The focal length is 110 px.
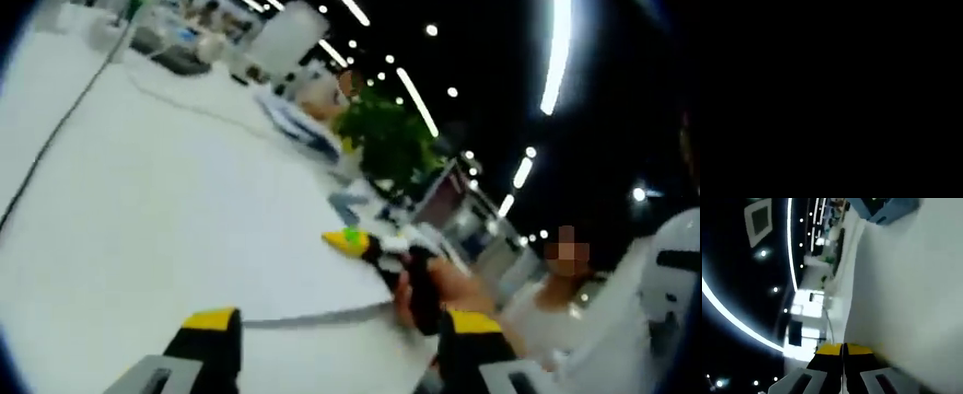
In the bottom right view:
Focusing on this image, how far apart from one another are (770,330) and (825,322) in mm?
2315

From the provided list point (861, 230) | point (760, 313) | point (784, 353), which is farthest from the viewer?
point (784, 353)

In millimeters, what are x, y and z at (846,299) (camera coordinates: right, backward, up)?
(36, -274, -10)

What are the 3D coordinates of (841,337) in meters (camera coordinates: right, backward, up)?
(0.023, -0.278, -0.117)

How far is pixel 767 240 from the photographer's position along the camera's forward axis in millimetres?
2425

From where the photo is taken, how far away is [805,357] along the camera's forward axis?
363.2 cm

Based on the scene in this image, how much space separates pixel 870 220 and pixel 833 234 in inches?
22.41

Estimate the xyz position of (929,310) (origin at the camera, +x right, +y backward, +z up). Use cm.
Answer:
(5.2, -3.9, -0.8)

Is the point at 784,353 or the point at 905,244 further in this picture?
the point at 784,353

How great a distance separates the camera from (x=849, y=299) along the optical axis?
0.769 feet

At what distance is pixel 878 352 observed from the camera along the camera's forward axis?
8.5 cm

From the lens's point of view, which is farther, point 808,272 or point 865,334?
point 808,272

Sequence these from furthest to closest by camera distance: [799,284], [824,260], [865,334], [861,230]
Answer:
1. [799,284]
2. [824,260]
3. [861,230]
4. [865,334]

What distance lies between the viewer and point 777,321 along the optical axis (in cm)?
393.8

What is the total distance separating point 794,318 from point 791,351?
1505mm

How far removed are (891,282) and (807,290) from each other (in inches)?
212.70

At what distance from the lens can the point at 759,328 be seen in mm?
2707

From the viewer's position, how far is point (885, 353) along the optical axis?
0.073 m

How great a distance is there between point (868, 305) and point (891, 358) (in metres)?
0.076

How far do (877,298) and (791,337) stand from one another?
252.8 centimetres

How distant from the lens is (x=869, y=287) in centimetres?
13.2

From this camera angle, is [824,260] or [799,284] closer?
[824,260]

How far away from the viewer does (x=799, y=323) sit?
224.0cm
